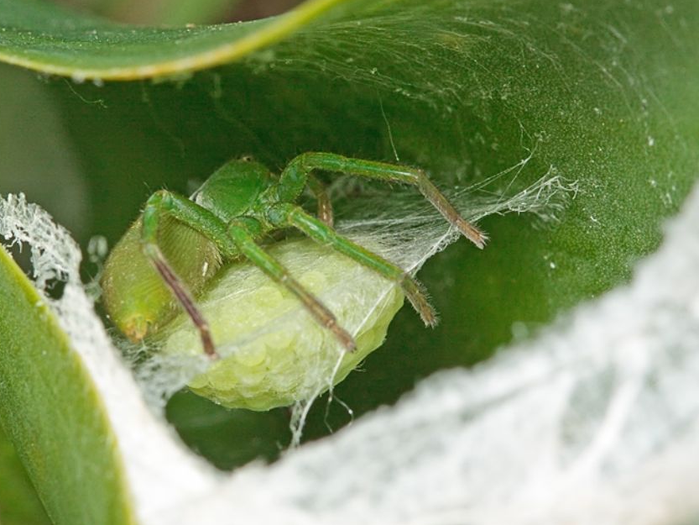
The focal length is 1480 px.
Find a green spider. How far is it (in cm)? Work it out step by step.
Location: (238, 233)
Edge pixels: (104, 271), (445, 199)
Apparent size = √((445 - 104)² + (271 - 199)²) = 349 px
True size ≈ 2.1 cm
Distance from the camera = focal length × true size / apparent size = 1480 × 2.1 / 349 = 8.9 cm
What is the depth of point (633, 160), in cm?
8.1
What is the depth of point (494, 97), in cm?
8.6
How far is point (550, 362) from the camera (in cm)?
7.2
